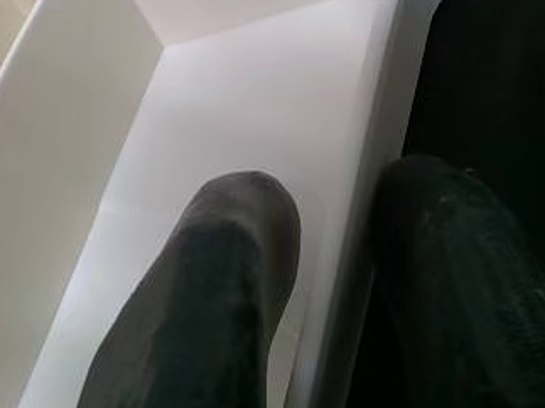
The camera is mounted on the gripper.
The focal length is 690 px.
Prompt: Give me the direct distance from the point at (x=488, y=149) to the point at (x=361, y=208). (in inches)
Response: Just about 1.6 inches.

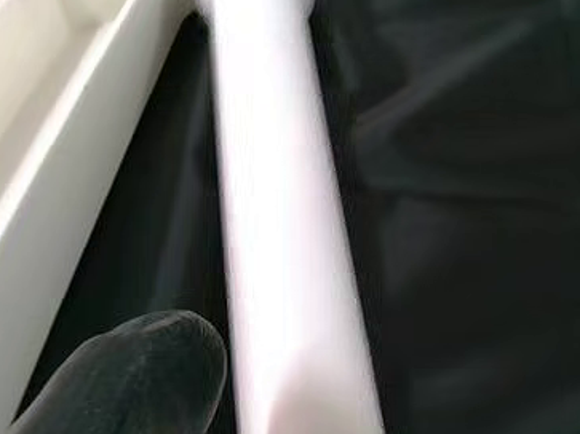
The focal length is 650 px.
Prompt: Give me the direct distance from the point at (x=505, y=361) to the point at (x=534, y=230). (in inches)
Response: Just about 2.4 inches.

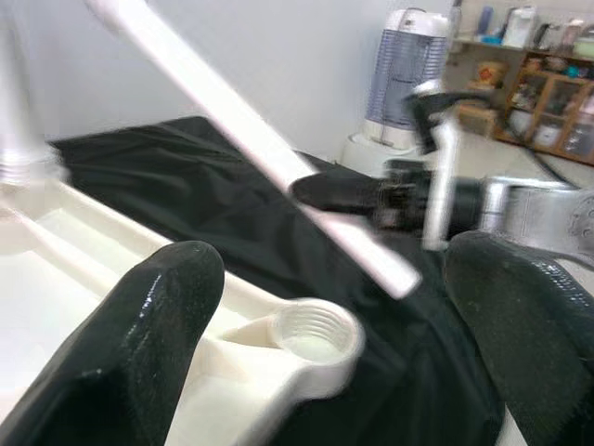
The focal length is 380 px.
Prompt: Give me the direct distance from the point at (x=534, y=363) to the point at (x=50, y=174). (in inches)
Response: Just about 16.9 inches.

